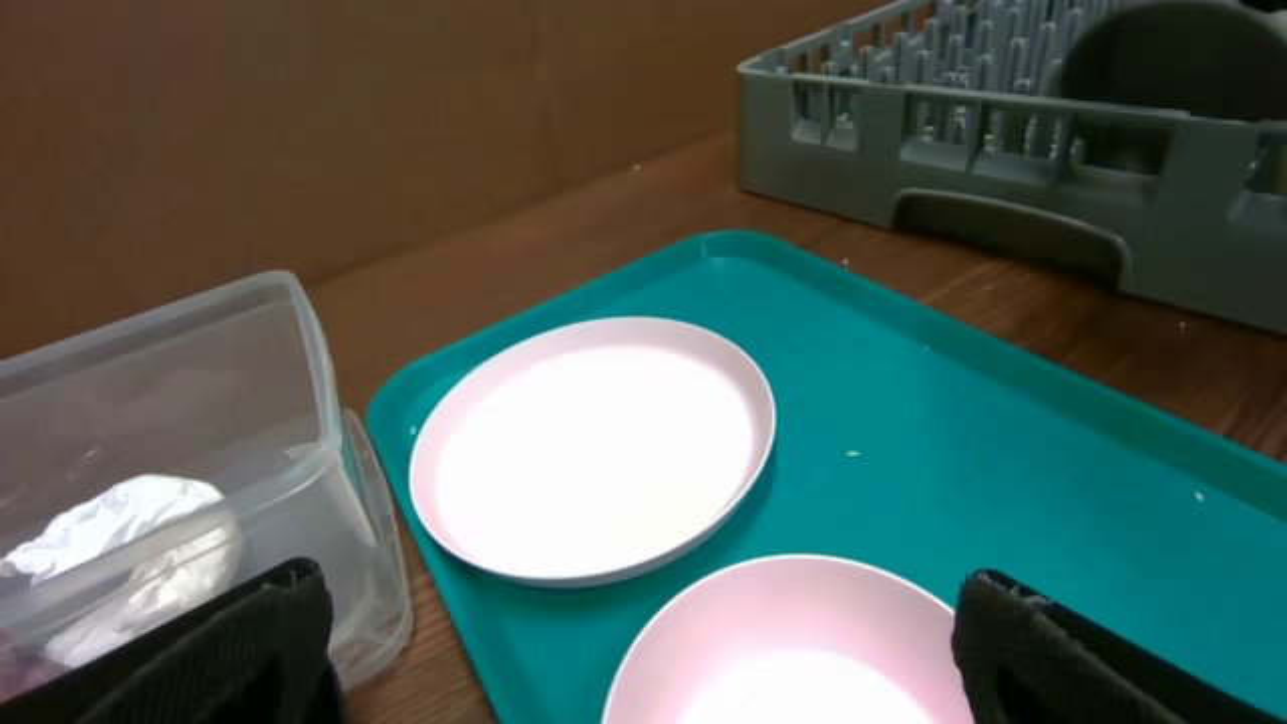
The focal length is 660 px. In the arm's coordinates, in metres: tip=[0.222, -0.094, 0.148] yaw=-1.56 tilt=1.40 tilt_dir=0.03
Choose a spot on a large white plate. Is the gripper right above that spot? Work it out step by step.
Large white plate: at (596, 441)
Spot straight below the gripper: below the image
Gap right in the image ≈ -0.046 m
Gap up in the image ≈ 0.200 m
Image right, in the arm's axes = (cos(yaw), sin(yaw)) = (cos(-1.56), sin(-1.56)) = (0.011, -1.000)
Image up, in the arm's axes = (-sin(yaw), cos(yaw)) = (1.000, 0.011)
Move = gap right · image right + gap up · image up = -0.046 · (0.011, -1.000) + 0.200 · (1.000, 0.011) = (0.199, 0.048) m
Target = tip + move = (0.222, -0.094) + (0.199, 0.048) = (0.421, -0.046) m
Distance to move = √(0.199² + 0.048²) = 0.205 m
Lined up (within 0.02 m)? 0.205 ≥ 0.02, so no
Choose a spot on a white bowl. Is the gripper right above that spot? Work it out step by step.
White bowl: at (801, 640)
Spot straight below the gripper: below the image
Gap right in the image ≈ 0.038 m
Gap up in the image ≈ 0.070 m
Image right, in the arm's axes = (cos(yaw), sin(yaw)) = (cos(-1.56), sin(-1.56)) = (0.011, -1.000)
Image up, in the arm's axes = (-sin(yaw), cos(yaw)) = (1.000, 0.011)
Move = gap right · image right + gap up · image up = 0.038 · (0.011, -1.000) + 0.070 · (1.000, 0.011) = (0.070, -0.037) m
Target = tip + move = (0.222, -0.094) + (0.070, -0.037) = (0.292, -0.131) m
Distance to move = √(0.070² + (-0.037)²) = 0.079 m
Lined up (within 0.02 m)? 0.079 ≥ 0.02, so no
